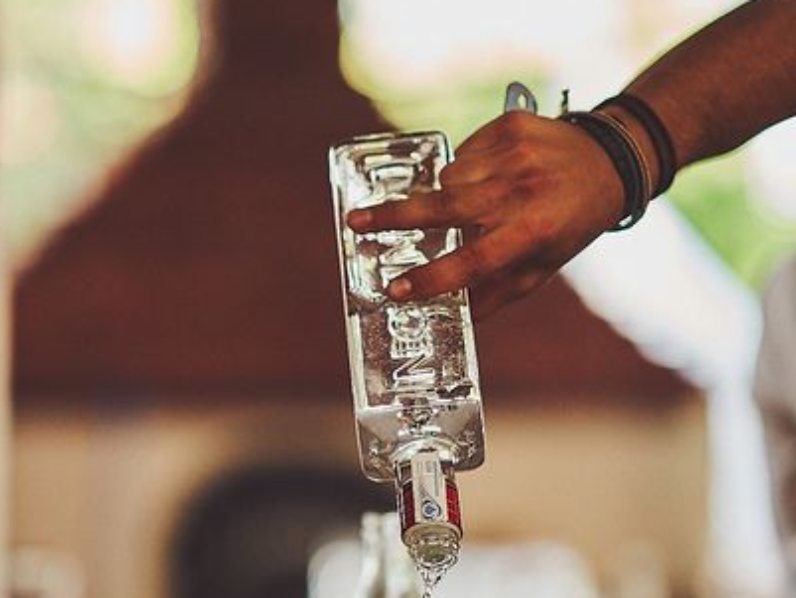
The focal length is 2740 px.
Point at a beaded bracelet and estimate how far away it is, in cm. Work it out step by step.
Pixel: (620, 161)
Opposite edges: (594, 112), (644, 211)
Apparent span = √((644 - 594)² + (211 - 112)²) = 111 px
Real span ≈ 6.0 cm
Distance = focal length · real span / apparent span = 2740 · 6.0 / 111 = 148.1 cm
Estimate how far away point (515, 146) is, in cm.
139.6
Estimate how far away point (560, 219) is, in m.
1.420
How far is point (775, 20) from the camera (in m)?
1.560
